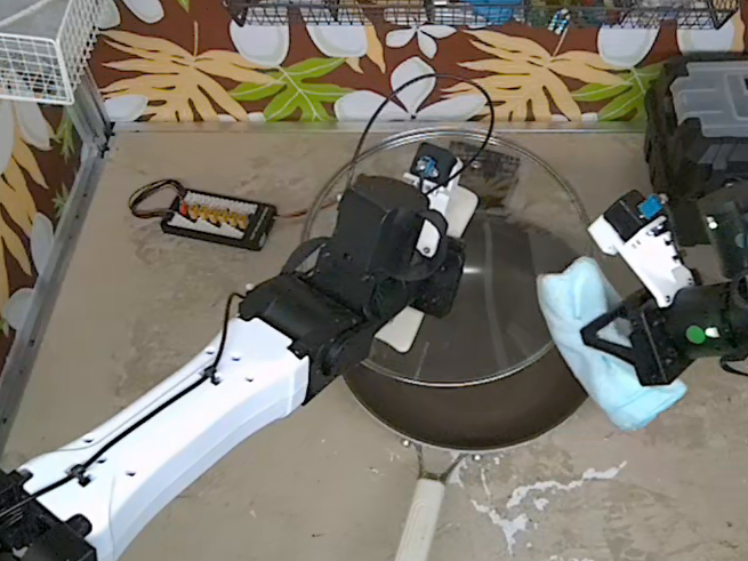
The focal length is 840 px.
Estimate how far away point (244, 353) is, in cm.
54.9
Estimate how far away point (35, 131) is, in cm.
111.4
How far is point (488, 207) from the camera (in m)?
1.126
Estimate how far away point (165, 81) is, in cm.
121.6
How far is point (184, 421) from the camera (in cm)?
49.4
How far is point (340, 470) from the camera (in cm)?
91.1
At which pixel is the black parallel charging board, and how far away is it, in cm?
(199, 214), 110.8 cm
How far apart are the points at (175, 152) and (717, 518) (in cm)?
87.2
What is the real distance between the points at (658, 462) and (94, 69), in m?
0.919
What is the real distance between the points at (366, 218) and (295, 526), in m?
0.430
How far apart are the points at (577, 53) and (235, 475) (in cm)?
70.5
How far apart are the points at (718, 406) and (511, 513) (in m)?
0.272
